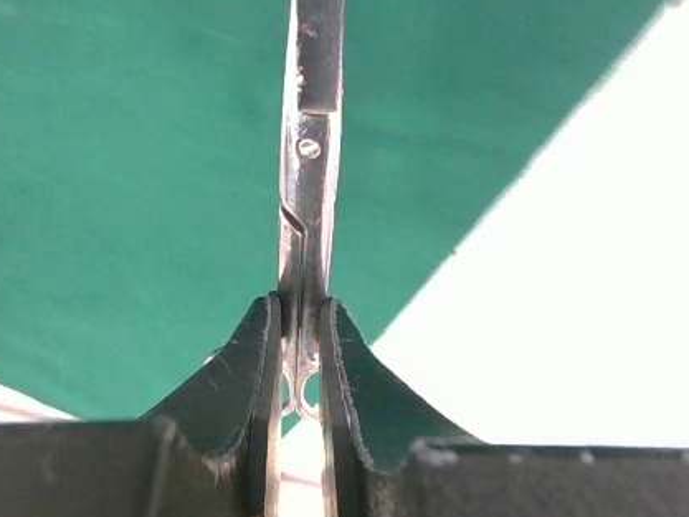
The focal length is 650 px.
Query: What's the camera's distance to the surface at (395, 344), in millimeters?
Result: 264 millimeters
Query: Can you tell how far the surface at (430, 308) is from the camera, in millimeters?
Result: 245 millimeters
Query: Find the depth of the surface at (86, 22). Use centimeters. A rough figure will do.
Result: 18 centimeters
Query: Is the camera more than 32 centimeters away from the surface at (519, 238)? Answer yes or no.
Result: no
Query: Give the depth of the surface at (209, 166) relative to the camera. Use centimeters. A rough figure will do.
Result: 21 centimeters
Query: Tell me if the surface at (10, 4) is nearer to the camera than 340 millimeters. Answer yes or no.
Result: yes
